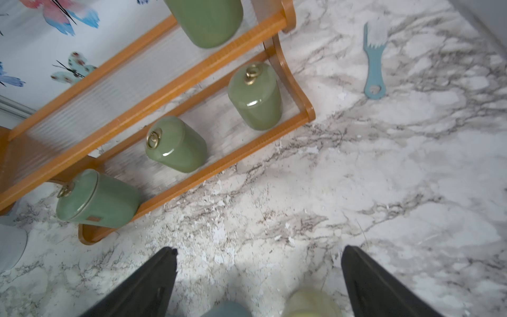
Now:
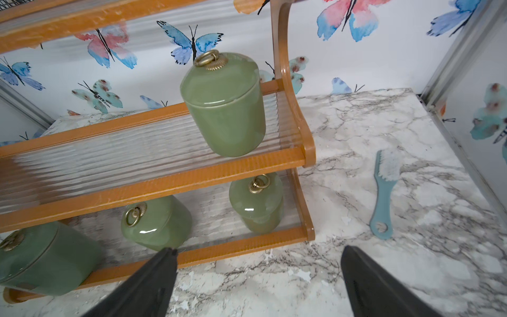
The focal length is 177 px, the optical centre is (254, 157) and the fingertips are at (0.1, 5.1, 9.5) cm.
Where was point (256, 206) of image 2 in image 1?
[255, 98]
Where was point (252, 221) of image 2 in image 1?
[256, 119]
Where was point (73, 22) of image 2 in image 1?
out of view
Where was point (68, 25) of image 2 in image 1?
out of view
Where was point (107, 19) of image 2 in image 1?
out of view
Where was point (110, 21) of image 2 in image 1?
out of view
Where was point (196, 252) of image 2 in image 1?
[217, 162]
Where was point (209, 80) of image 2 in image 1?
out of view
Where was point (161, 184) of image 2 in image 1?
[165, 90]
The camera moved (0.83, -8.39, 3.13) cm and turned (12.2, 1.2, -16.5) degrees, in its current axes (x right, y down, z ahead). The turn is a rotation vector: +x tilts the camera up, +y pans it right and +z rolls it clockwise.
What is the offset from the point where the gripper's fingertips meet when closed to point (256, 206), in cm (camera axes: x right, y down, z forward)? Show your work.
Same point in image 1: (255, 98)
Lens distortion: small, but non-square pixels can throw off triangulation
Depth ~ 22.2 cm
Right of the camera ~ 0.3 cm
Down from the camera ~ 5.8 cm
Offset = (right, down, depth) - fingertips = (0.3, 5.8, 22.2) - (0.1, 5.1, 9.5) = (0.2, 0.7, 12.7) cm
Would the fingertips close on that exact spot? no
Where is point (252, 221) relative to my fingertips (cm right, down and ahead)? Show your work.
Same point in image 1: (256, 119)
Lens distortion: small, but non-square pixels can throw off triangulation
Depth ~ 23.8 cm
Right of the camera ~ -0.3 cm
Down from the camera ~ 8.0 cm
Offset = (right, down, depth) - fingertips = (-0.3, 8.0, 23.8) - (0.1, 5.1, 9.5) = (-0.4, 2.9, 14.3) cm
Would the fingertips close on that exact spot? no
